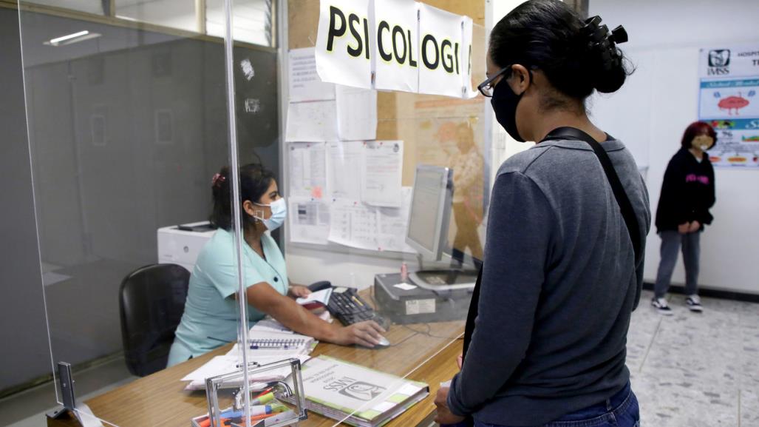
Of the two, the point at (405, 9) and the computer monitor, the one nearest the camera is the point at (405, 9).
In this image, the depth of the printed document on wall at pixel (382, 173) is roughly nine feet.
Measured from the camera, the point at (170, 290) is ten feet away.
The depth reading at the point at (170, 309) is ten feet.
